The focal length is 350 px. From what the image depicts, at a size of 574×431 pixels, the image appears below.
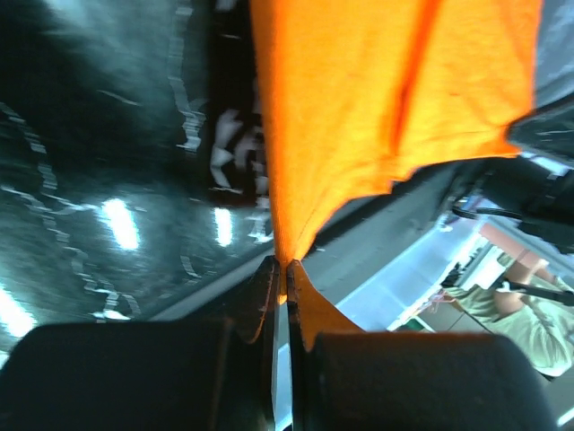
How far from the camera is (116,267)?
0.435 ft

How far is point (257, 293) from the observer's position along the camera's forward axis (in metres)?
0.100

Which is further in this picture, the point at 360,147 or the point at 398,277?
the point at 398,277

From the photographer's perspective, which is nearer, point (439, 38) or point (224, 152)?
point (224, 152)

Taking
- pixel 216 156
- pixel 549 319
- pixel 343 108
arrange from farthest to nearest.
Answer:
pixel 549 319, pixel 343 108, pixel 216 156

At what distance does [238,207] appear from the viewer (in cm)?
16.1

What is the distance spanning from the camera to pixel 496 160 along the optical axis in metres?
0.403

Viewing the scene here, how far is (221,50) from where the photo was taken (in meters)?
0.107

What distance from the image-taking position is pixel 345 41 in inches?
5.35

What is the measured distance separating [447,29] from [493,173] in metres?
0.287

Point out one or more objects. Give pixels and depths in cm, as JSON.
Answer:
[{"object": "cloth", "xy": [377, 98], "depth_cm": 16.9}]

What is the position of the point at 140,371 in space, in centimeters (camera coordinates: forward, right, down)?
(3.1, -1.3, 1.4)

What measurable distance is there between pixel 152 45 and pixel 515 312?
1.586m

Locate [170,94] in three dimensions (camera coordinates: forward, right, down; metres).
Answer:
(0.105, -0.036, -0.038)

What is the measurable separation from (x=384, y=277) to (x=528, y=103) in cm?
25.6

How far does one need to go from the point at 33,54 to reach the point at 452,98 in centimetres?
19.6

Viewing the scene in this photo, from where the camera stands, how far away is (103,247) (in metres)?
0.123

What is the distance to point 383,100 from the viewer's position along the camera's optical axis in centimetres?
17.3
